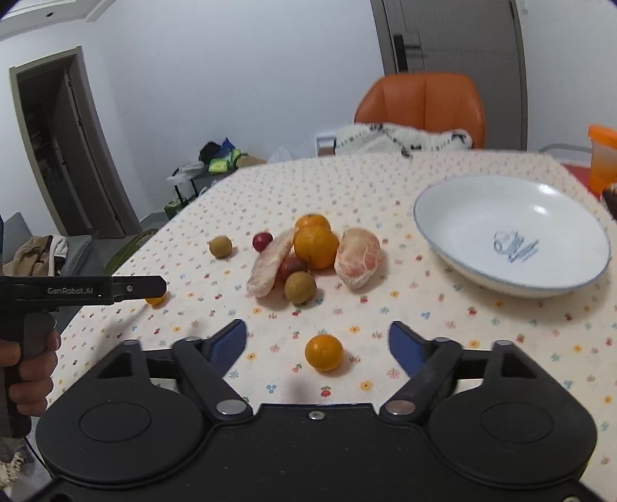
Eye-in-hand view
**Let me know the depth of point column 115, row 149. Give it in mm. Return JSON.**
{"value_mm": 2098}

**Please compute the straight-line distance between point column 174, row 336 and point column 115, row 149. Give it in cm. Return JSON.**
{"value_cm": 278.5}

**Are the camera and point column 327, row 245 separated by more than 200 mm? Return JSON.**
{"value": true}

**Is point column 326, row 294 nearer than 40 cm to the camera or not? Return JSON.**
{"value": true}

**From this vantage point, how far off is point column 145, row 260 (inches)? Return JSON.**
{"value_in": 14.6}

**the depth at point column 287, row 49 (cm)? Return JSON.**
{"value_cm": 145.4}

